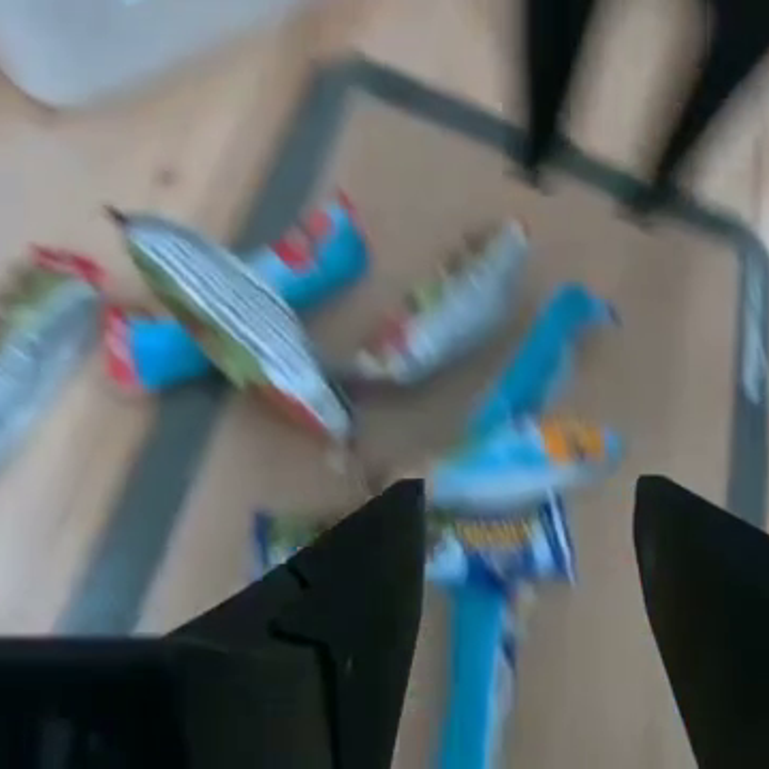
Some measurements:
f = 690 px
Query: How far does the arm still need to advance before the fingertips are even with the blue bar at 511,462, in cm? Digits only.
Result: 16.4
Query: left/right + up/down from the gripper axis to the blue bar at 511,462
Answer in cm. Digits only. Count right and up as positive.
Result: [0.5, -7.0]
